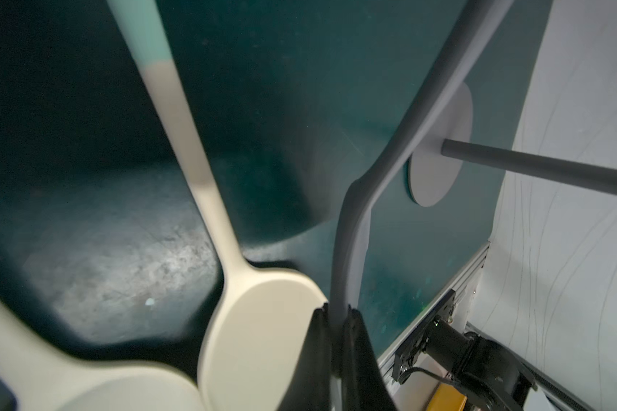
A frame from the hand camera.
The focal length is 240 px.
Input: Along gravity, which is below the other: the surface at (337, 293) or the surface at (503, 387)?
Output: The surface at (337, 293)
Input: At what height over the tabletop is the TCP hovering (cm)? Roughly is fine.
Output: About 8 cm
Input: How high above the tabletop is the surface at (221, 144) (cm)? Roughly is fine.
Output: About 0 cm
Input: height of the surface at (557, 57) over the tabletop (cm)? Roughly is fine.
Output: About 2 cm
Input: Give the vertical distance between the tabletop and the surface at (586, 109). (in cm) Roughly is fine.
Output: About 9 cm
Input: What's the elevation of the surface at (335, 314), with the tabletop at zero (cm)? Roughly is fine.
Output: About 8 cm
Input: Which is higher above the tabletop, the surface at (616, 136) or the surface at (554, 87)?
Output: The surface at (616, 136)
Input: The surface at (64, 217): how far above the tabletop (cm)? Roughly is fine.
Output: About 0 cm
